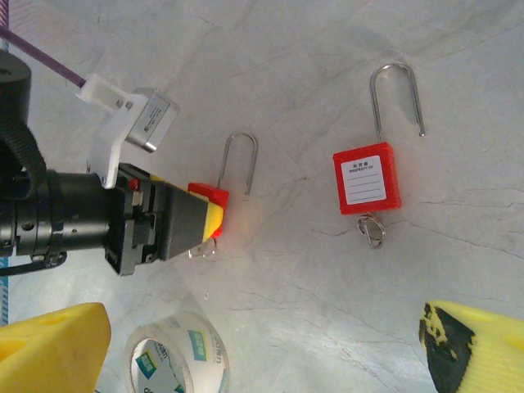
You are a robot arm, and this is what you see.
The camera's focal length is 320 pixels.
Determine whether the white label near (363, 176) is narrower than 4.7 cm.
Yes.

